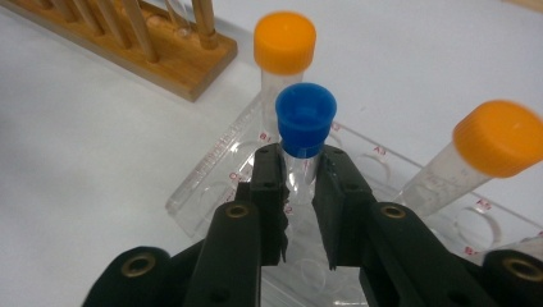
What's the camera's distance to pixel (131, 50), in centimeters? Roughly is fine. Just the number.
23
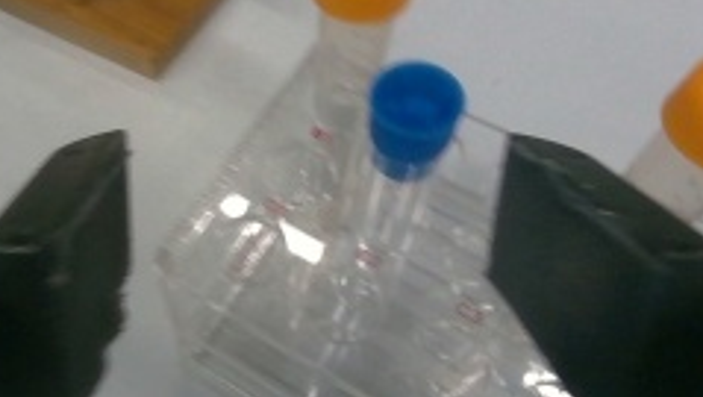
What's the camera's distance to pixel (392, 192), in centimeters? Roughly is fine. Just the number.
16
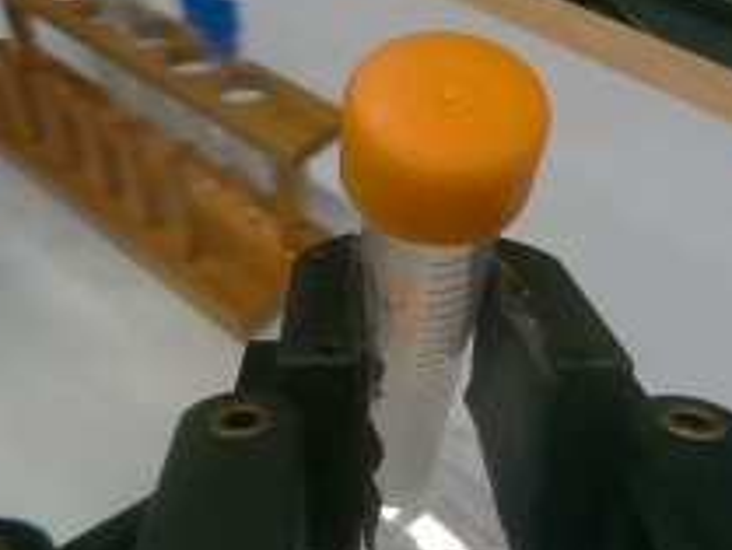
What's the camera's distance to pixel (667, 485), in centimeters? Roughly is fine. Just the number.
6
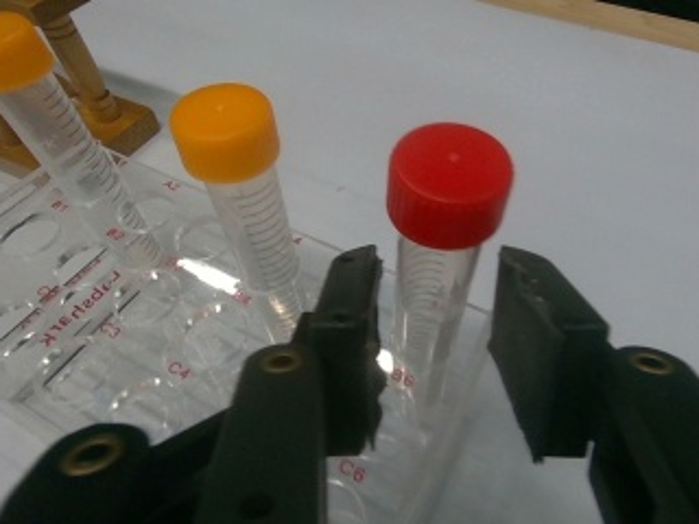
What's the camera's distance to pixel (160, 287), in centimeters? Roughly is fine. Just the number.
14
